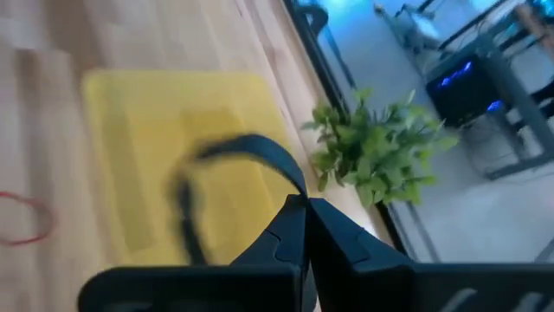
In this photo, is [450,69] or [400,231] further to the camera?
[450,69]

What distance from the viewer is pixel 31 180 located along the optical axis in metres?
0.241

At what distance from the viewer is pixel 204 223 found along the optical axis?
299 mm

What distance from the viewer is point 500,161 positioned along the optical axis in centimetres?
264.6

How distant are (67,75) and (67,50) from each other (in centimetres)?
3.3

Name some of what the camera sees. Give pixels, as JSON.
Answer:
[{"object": "black rubber band", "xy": [227, 177]}]

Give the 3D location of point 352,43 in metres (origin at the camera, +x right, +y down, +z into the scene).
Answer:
(0.619, -0.996, 2.476)

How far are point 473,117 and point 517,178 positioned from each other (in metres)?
1.008

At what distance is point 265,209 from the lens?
0.343m

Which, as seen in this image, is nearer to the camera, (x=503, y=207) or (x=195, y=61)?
(x=195, y=61)

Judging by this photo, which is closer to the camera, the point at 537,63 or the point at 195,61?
the point at 195,61

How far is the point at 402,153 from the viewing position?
1.000 feet

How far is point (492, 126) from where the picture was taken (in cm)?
275.5

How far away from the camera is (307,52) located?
0.519m

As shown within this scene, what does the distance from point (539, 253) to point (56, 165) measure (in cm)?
359.7

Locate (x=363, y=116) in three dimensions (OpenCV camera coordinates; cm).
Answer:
(9.3, -4.6, 32.3)

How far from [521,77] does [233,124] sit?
10.898 ft

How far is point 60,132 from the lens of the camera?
0.875ft
